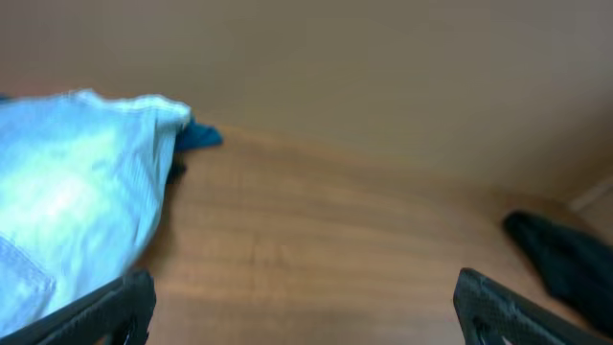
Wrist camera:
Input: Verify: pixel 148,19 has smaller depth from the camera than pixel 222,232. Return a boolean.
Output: false
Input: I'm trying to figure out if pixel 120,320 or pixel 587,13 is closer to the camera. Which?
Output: pixel 120,320
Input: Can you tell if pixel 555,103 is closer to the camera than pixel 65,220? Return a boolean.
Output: false
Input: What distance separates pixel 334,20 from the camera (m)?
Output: 0.52
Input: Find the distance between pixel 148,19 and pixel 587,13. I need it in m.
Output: 0.78
